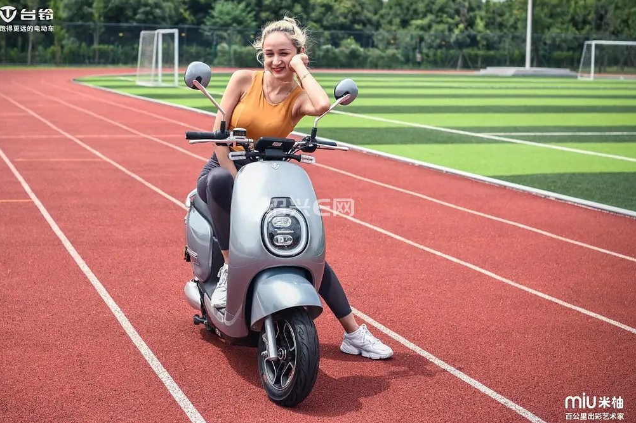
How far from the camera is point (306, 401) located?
455 centimetres

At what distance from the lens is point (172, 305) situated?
20.4 feet

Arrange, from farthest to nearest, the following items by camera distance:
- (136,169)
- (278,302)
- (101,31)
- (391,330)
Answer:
(101,31), (136,169), (391,330), (278,302)

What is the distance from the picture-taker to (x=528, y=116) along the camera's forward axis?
2413cm

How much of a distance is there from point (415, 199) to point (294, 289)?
6.49 meters

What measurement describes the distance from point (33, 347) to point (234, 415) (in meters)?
1.57

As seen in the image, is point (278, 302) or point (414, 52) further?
point (414, 52)

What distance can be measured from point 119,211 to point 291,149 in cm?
531

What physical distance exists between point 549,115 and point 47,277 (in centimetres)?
1957

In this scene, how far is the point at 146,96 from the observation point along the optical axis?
99.6ft

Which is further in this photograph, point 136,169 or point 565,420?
point 136,169

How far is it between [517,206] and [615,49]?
54.4 meters

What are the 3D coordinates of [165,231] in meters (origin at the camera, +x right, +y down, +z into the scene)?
(-1.43, 0.18, 8.64)

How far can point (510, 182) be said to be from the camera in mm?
12115

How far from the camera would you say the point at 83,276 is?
22.7ft

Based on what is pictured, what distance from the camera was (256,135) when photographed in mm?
4988

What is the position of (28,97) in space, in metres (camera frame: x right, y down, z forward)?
(-9.14, -3.59, 29.08)

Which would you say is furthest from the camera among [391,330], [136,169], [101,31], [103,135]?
[101,31]

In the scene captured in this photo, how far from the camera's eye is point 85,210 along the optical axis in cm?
963

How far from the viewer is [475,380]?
4.87 meters

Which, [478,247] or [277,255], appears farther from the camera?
[478,247]

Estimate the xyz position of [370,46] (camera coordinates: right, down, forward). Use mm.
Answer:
(4237, -13356, 74674)

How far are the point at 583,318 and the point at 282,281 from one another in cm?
259
